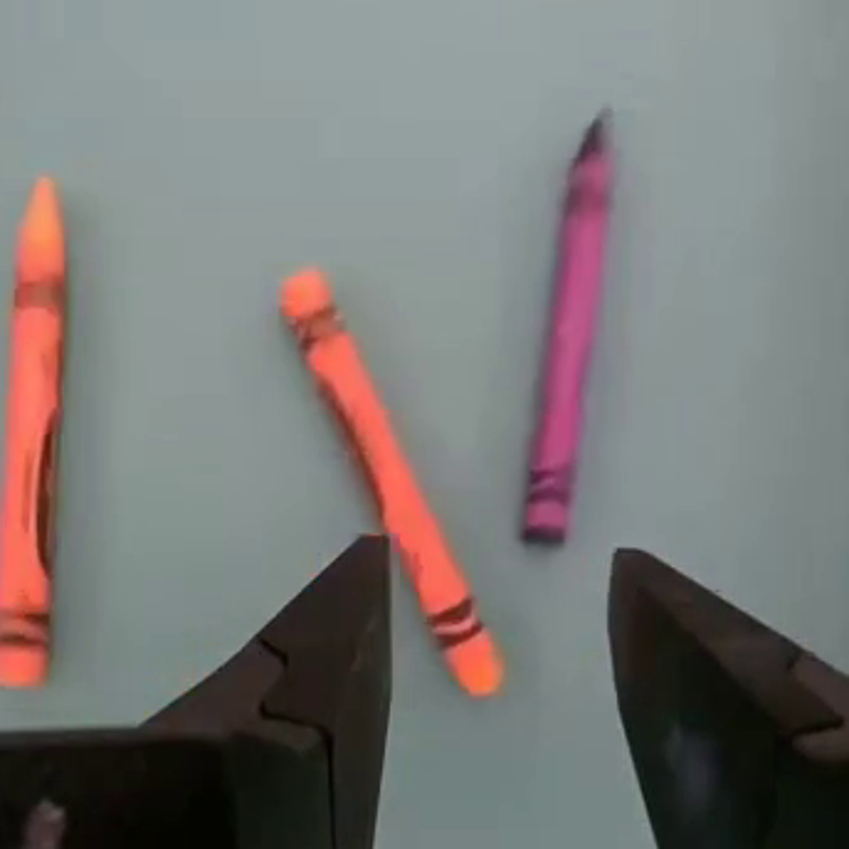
**The purple crayon seen at (563, 334) is where the slanted orange crayon seen at (386, 482) has to end up. Which way does it move, left or right?**
right

**fingertips short of the slanted orange crayon seen at (386, 482) after moving the gripper 0.08 m forward?**
No.

**With a forward move of 0.027 m, do the fingertips end up beyond where they'd be level with the purple crayon seen at (563, 334)?**
No.

**If the robot picked up the slanted orange crayon seen at (386, 482) and carried it over to the purple crayon seen at (563, 334), would it move up or down in the image?**
up

